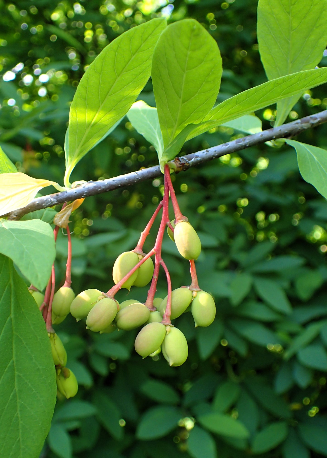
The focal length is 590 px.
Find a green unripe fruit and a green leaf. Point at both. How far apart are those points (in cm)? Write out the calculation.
Green unripe fruit: pixel (187, 240), depth ≈ 18.2 cm
Green leaf: pixel (110, 88), depth ≈ 19.3 cm
Offset in the image plane ≈ 5.6 cm
Depth offset = 19.3 − 18.2 = 1.1 cm
Straight-line distance = √(offset in the image plane² + depth offset²) = √(5.6² + 1.1²) = 5.7 cm
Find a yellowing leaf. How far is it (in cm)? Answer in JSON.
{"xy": [67, 213], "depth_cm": 21.2}
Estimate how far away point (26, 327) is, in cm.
19.0
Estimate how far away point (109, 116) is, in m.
0.201
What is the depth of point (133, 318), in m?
0.188
